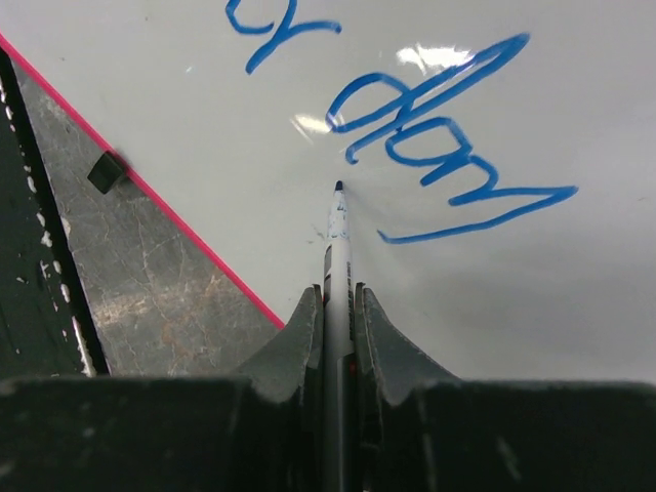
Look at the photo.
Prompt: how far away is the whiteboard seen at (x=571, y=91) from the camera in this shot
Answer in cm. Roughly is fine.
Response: about 13 centimeters

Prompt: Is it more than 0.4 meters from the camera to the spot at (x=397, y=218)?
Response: no

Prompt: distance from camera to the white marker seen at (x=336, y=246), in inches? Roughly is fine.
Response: about 6 inches

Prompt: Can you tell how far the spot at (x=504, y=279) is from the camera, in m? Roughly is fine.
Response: about 0.18 meters

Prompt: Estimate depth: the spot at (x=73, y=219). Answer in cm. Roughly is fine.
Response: about 27 centimeters

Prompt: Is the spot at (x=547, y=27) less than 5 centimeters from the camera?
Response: no

